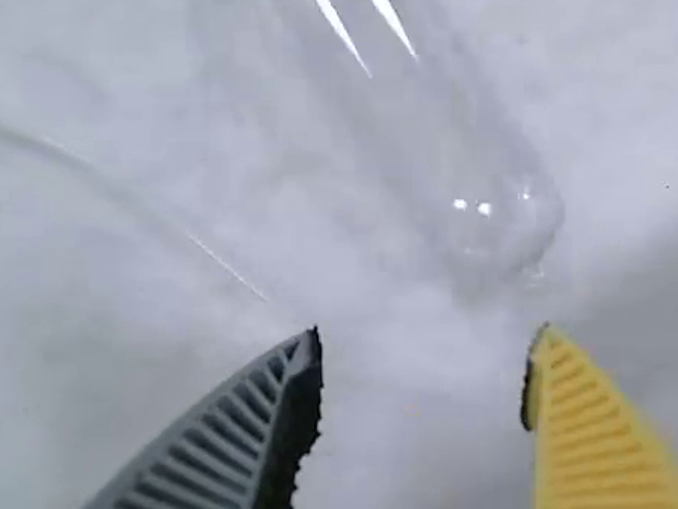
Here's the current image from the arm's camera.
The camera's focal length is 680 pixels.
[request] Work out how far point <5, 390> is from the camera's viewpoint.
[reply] Its depth is about 0.231 meters.
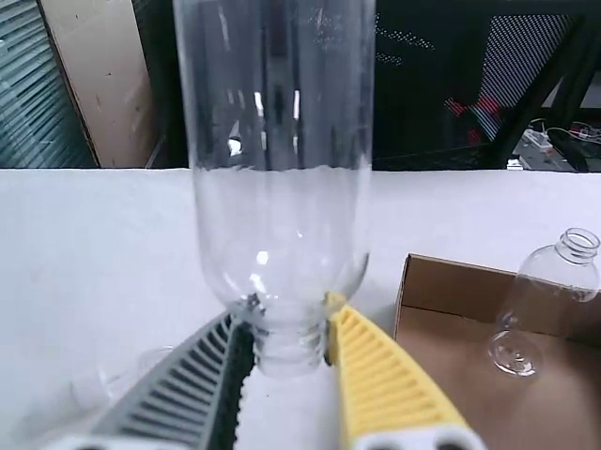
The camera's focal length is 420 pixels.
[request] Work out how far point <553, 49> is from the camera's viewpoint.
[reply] Its depth is about 0.579 meters.
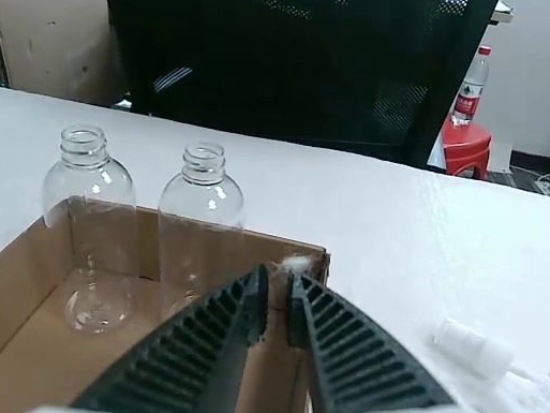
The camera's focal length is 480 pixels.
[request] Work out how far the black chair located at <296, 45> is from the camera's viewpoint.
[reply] Its depth is about 0.628 meters.
